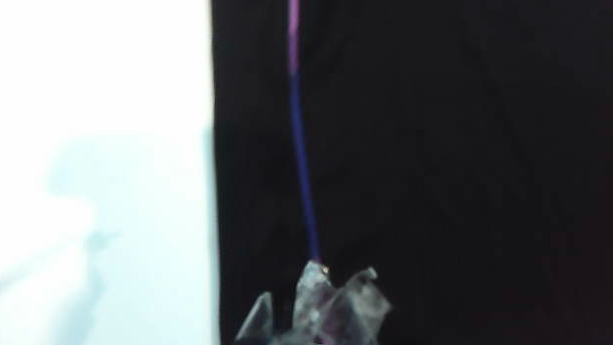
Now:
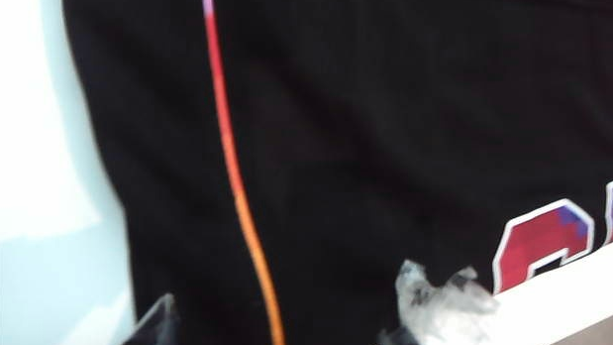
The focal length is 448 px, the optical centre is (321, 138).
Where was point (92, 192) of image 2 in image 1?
[203, 217]
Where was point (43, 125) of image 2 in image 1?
[173, 157]
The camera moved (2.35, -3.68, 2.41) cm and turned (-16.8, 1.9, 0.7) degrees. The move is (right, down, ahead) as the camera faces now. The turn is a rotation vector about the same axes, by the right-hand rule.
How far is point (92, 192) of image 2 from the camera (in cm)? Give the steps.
Same point in image 1: (203, 217)
Lens distortion: small
With the camera's turn undone = (203, 217) rotated by (16.8, -1.9, -0.7) degrees = (188, 86)
Disparity in y = 86 − 192 = -106 px
Pixels from centre = 86 − 138 = -52 px
Depth = (focal length × move down − pixels from centre × move ahead) / disparity = (448 × (-3.68) − (-52) × 2.41) / (-106) = (-1648.64 − (-125.32)) / (-106) = -1523.32 / (-106) = 14.4 cm
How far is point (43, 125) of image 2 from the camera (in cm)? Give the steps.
Same point in image 1: (173, 157)
Lens distortion: small
With the camera's turn undone = (173, 157) rotated by (16.8, -1.9, -0.7) degrees = (151, 25)
Disparity in x = 151 − 43 = 108 px
Pixels from centre = 151 − 321 = -170 px
Depth = (focal length × move right − pixels from centre × move ahead) / disparity = (448 × 2.35 − (-170) × 2.41) / 108 = (1052.8 − (-409.7)) / 108 = 1462.5 / 108 = 13.5 cm
